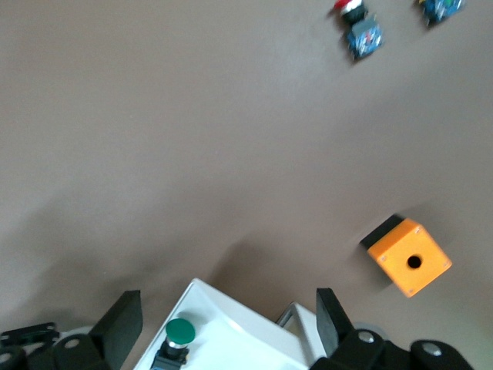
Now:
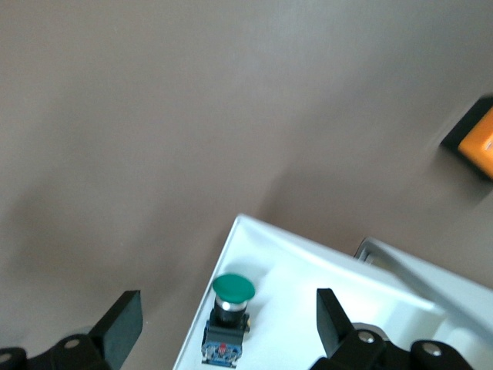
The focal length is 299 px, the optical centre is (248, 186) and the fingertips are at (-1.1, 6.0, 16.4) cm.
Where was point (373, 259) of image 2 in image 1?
[292, 321]
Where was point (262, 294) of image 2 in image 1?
[201, 337]
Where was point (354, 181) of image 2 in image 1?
[292, 258]
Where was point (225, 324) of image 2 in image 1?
[169, 356]
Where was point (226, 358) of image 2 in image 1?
out of view
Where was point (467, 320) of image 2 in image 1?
out of view
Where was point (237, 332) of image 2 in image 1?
[177, 363]
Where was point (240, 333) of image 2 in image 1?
[179, 364]
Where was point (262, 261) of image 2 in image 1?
[205, 313]
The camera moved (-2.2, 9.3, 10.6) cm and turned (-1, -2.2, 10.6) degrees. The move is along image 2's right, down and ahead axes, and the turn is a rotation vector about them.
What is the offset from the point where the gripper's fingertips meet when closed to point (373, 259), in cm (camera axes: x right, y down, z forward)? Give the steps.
Same point in image 1: (292, 321)
Lens distortion: small
With the camera's turn undone = (292, 321) rotated by (1, 2.2, -10.6) degrees = (327, 304)
Shift in x = 327 - 373 = -46 px
Pixels from centre = 327 - 248 = 79 px
Depth = (focal length * move right - pixels from centre * move ahead) / shift = (299 * (-2.2) - 79 * 10.6) / (-46) = (-657.8 - 837.4) / (-46) = -1495.2 / (-46) = 32.5 cm
Right of the camera: about 13.8 cm
Down from the camera: about 8.0 cm
Offset = (right, down, depth) - fingertips = (13.8, 8.0, 32.5) - (-1.1, 6.0, 16.4) = (14.9, 2.0, 16.1) cm
Between the fingers? no
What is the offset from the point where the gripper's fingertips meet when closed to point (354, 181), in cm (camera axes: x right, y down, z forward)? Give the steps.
Same point in image 1: (292, 258)
Lens distortion: small
With the camera's turn undone = (292, 258) rotated by (1, 2.2, -10.6) degrees = (316, 243)
Shift in y = 243 - 181 = 62 px
Pixels from centre = 243 - 186 = 57 px
Depth = (focal length * move down - pixels from centre * move ahead) / shift = (299 * 9.3 - 57 * 10.6) / 62 = (2780.7 - 604.2) / 62 = 2176.5 / 62 = 35.1 cm
Right of the camera = (x - centre x) * depth / focal length = (354 - 248) * 35.1 / 299 = 12.4 cm
Down from the camera = (y - centre y) * depth / focal length = (181 - 186) * 35.1 / 299 = -0.6 cm
Offset = (right, down, depth) - fingertips = (12.4, -0.6, 35.1) - (-1.1, 6.0, 16.4) = (13.5, -6.6, 18.7) cm
Between the fingers? no
